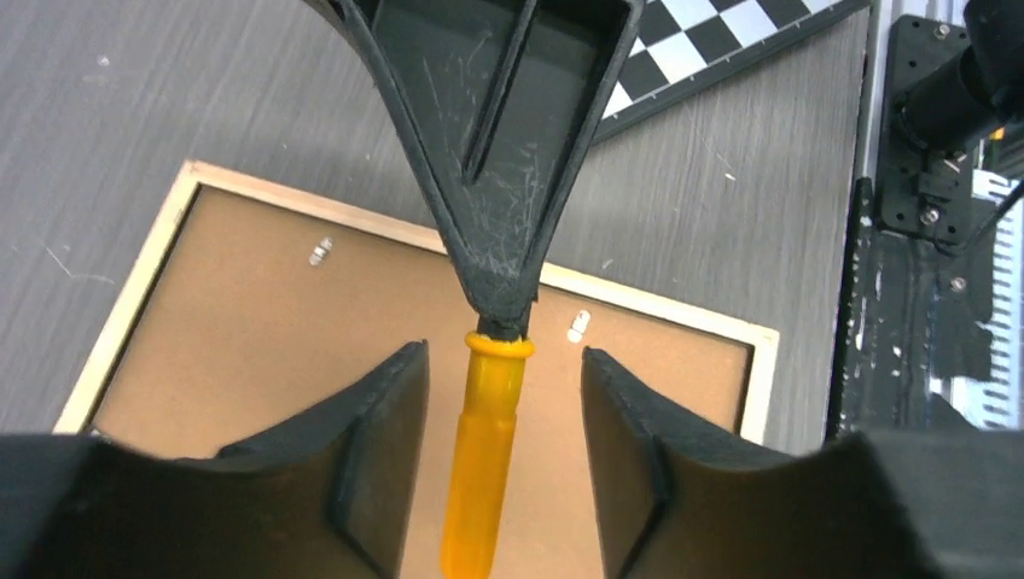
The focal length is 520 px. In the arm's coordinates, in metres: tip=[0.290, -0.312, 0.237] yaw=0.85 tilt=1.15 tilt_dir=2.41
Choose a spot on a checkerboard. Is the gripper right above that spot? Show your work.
Checkerboard: pixel (705, 36)
Going straight down, the gripper lands at: (503, 355)
Error right in the picture ≈ 0.163 m
Error up in the picture ≈ 0.284 m
Picture right, in the arm's axes = (cos(yaw), sin(yaw)) = (cos(0.85), sin(0.85)) = (0.660, 0.751)
Picture up, in the arm's axes = (-sin(yaw), cos(yaw)) = (-0.751, 0.660)
Move = error right × picture right + error up × picture up = 0.163 × (0.660, 0.751) + 0.284 × (-0.751, 0.660) = (-0.106, 0.310) m
New position = tip + move = (0.290, -0.312) + (-0.106, 0.310) = (0.184, -0.002) m
Length of the move = √((-0.106)² + 0.310²) = 0.328 m
Lined up (within 0.02 m)? 0.328 ≥ 0.02, so no
